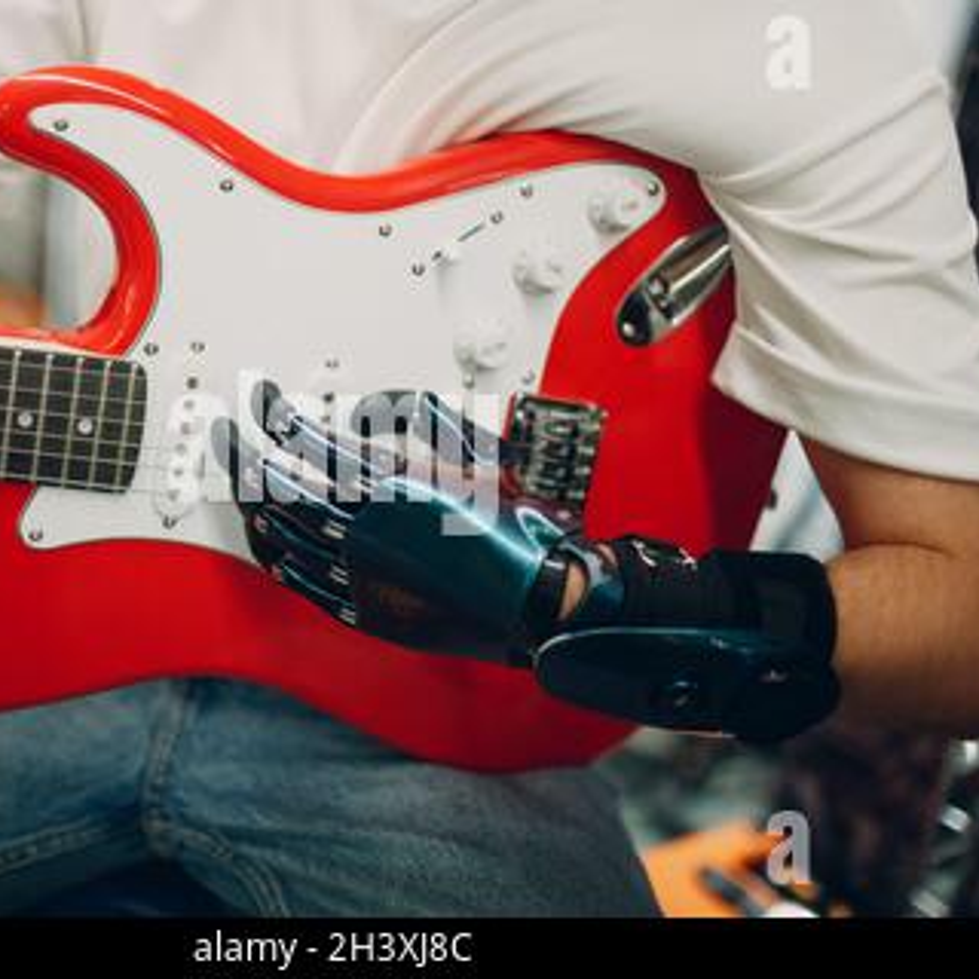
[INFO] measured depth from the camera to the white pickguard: 63.0 centimetres
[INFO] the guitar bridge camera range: 64.2 centimetres
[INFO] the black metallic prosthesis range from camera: 59.7 centimetres
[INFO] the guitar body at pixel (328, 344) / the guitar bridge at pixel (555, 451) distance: 10.5 centimetres
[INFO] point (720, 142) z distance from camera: 62.0 centimetres
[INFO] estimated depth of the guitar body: 63.4 centimetres
